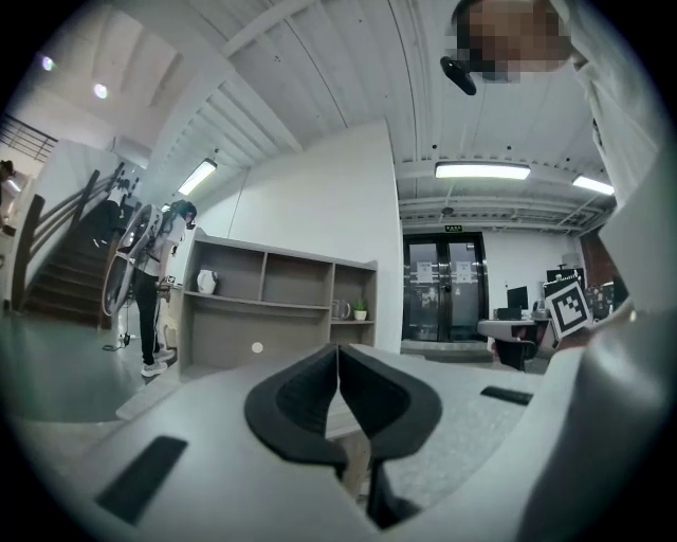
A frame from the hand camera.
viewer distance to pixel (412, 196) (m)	2.51
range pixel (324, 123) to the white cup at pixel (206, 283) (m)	1.88
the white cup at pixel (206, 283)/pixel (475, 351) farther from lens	pixel (475, 351)
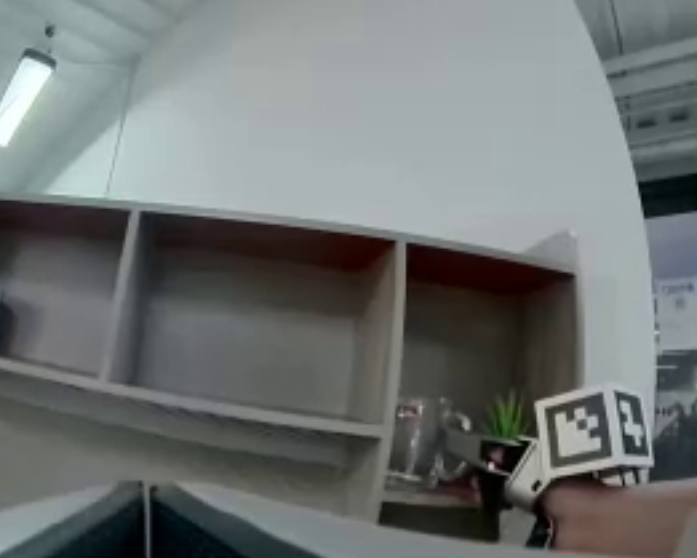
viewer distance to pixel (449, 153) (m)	0.87
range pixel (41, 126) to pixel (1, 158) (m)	0.90
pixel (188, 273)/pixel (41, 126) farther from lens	pixel (41, 126)
